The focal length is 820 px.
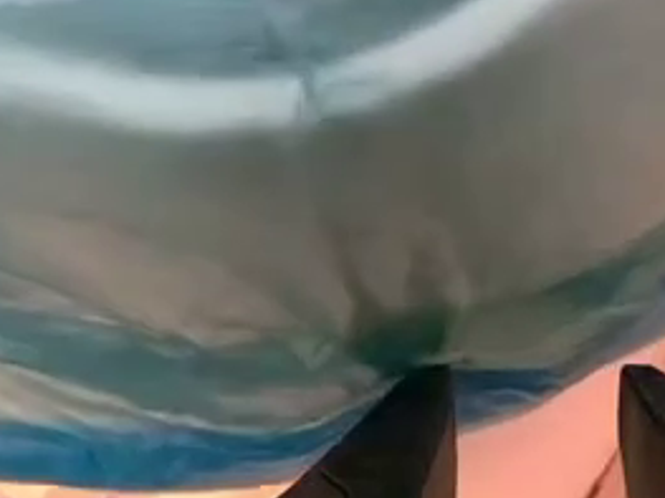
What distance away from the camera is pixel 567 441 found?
323 millimetres

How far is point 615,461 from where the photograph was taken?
31.5 cm

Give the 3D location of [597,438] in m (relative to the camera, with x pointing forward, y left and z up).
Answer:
(0.321, -0.108, -0.077)

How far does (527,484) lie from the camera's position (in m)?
0.32

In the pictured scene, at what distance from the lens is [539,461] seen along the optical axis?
1.058 ft

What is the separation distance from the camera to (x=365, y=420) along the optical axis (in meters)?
0.09

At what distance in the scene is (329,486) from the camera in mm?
71

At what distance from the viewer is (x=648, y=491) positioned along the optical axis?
0.289 feet

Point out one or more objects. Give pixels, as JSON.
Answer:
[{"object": "bag", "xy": [415, 102]}]

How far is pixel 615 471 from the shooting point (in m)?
0.31
